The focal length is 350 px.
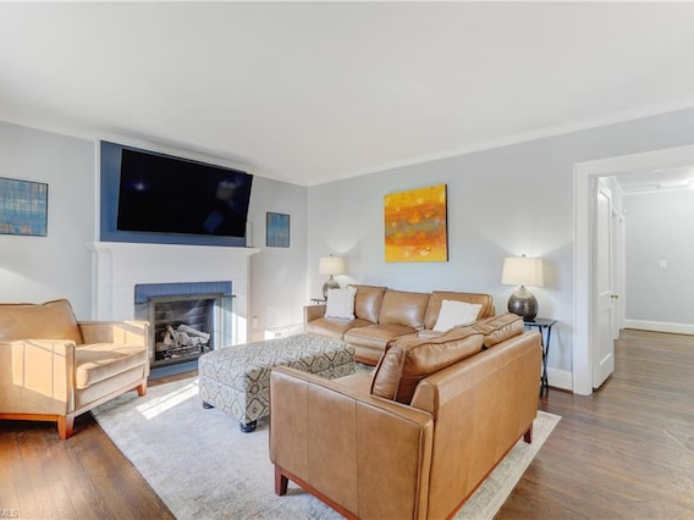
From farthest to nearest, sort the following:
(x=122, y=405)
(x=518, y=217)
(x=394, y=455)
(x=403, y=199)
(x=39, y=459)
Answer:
(x=403, y=199)
(x=518, y=217)
(x=122, y=405)
(x=39, y=459)
(x=394, y=455)

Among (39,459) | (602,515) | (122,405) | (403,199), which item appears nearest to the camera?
(602,515)

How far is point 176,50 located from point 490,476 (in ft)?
10.3

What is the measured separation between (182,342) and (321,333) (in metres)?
1.67

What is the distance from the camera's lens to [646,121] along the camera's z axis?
290 cm

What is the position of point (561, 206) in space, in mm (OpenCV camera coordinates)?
(2074, -515, 3330)

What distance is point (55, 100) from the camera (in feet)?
9.55

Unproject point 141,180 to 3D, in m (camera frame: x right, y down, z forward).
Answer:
(-2.16, -0.84, 3.74)

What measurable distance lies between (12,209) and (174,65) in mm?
2183

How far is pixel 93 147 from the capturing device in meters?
3.67

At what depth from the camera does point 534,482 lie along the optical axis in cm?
190

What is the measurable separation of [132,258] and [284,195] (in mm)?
2338

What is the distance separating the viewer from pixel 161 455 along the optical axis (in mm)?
2214

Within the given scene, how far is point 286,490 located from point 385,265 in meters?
3.26

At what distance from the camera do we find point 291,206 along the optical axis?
5.54 metres

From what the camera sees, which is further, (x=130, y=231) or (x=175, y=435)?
(x=130, y=231)

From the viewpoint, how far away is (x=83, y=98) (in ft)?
9.38

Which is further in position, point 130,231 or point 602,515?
point 130,231

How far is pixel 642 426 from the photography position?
254 centimetres

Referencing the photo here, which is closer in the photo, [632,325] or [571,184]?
[571,184]

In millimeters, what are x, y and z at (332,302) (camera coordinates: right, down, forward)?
(-178, 547, 4574)

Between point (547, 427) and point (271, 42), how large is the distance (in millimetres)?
3217

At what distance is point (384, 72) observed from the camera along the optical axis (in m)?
2.42
